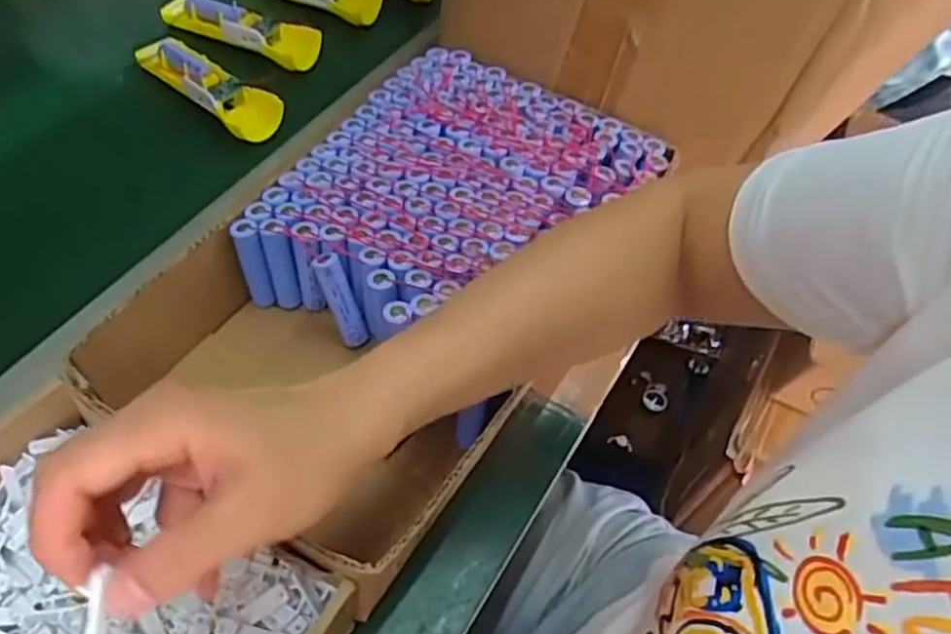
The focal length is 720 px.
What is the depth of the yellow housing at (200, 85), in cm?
63.0
